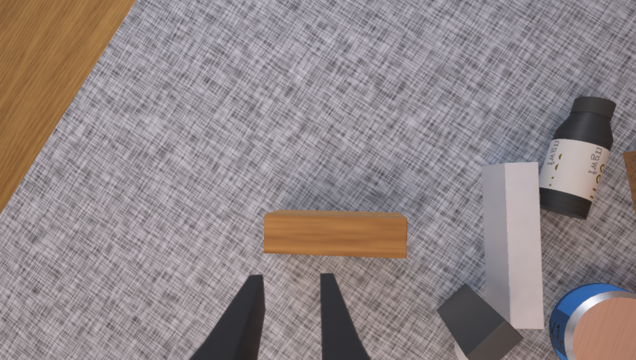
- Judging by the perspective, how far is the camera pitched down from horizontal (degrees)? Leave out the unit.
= 84
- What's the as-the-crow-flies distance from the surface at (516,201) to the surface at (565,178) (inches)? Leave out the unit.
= 2.0
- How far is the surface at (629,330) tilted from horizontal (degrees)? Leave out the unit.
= 0
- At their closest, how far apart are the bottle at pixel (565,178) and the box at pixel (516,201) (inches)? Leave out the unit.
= 0.4
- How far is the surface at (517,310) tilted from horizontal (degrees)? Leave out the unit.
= 0
